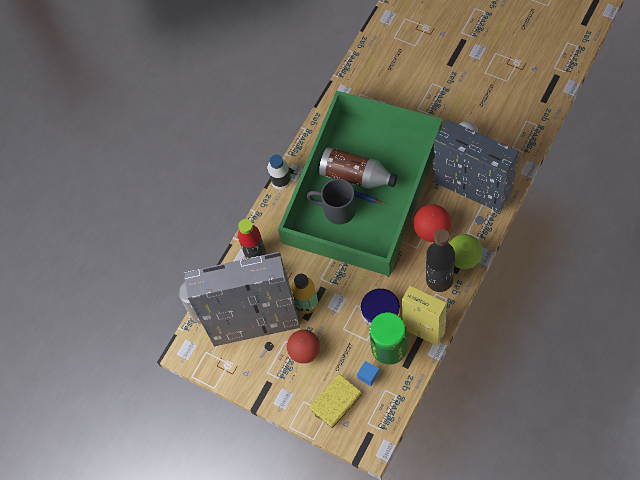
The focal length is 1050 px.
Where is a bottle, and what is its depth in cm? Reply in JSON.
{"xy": [355, 169], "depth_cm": 237.4}
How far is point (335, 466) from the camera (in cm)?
305.4
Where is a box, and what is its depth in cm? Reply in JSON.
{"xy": [424, 315], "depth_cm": 212.7}
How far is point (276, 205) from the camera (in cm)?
242.9
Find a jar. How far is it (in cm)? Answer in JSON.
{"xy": [388, 338], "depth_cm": 213.7}
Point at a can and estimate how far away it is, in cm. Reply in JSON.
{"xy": [379, 304], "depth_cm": 226.7}
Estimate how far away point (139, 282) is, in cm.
335.5
